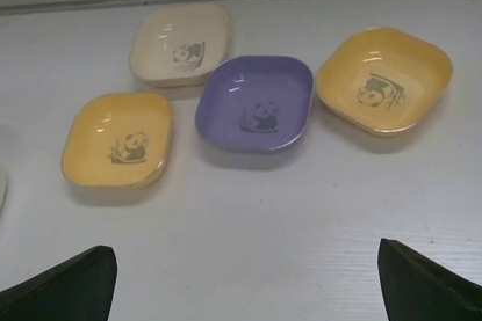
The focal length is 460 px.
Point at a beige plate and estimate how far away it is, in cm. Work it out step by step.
Location: (181, 42)
Edge pixels: (134, 45), (228, 45)
Size in the image = 228 - 134 = 94 px
Real size ~ 13.9 cm
Distance from the camera = focal length * real size / size in the image = 460 * 13.9 / 94 = 68.0 cm
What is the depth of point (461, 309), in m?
0.088
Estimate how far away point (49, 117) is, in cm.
67.0
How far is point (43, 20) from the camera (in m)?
0.783
